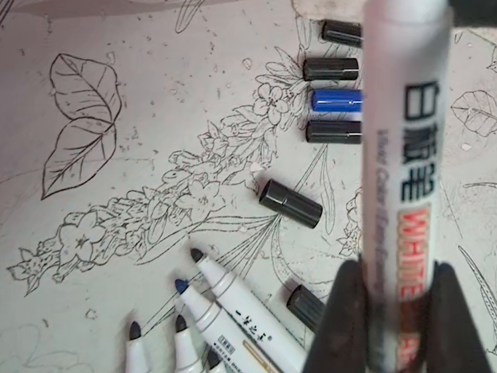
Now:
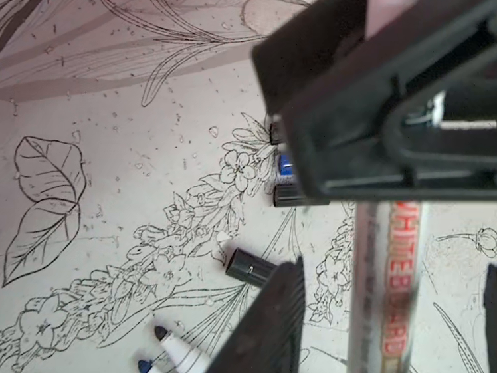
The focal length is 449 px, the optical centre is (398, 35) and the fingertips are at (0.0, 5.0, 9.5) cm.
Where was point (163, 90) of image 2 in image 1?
[197, 18]
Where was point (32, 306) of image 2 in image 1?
[71, 220]
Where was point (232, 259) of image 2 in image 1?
[266, 190]
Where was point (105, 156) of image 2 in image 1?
[140, 79]
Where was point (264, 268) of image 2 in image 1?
[297, 201]
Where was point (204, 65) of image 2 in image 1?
out of view
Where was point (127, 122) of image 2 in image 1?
[161, 47]
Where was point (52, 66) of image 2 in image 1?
out of view
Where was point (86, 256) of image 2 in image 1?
[122, 176]
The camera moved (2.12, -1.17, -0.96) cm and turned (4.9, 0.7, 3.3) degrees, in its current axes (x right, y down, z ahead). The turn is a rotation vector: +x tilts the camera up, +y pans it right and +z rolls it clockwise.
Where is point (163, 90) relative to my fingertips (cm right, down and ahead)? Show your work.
Same point in image 1: (197, 18)
Lens distortion: small
Without the rotation = (197, 18) rotated by (-4.9, -0.7, -3.3) degrees = (191, 68)
Disparity in x = 191 − 163 = 28 px
Pixels from centre = 191 − 398 = -207 px
Depth = (focal length × move right − pixels from centre × move ahead) / disparity = (449 × 2.12 − (-207) × (-0.96)) / 28 = (951.88 − 198.72) / 28 = 753.16 / 28 = 26.9 cm
Right of the camera ≈ -14.1 cm
Down from the camera ≈ 3.1 cm
From the fingertips = (right, down, depth) − fingertips = (-14.1, 3.1, 26.9) − (0.0, 5.0, 9.5) = (-14.1, -1.9, 17.4) cm
Would closing now pinch that exact spot? no
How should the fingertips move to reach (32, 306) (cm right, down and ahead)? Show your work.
Same point in image 1: (71, 220)
Lens distortion: small
Without the rotation = (71, 220) rotated by (-4.9, -0.7, -3.3) degrees = (61, 289)
Disparity in x = 61 − 32 = 29 px
Pixels from centre = 61 − 398 = -337 px
Depth = (focal length × move right − pixels from centre × move ahead) / disparity = (449 × 2.12 − (-337) × (-0.96)) / 29 = (951.88 − 323.52) / 29 = 628.36 / 29 = 21.7 cm
Right of the camera ≈ -17.7 cm
Down from the camera ≈ 12.3 cm
From the fingertips = (right, down, depth) − fingertips = (-17.7, 12.3, 21.7) − (0.0, 5.0, 9.5) = (-17.7, 7.3, 12.2) cm
Would closing now pinch that exact spot? no
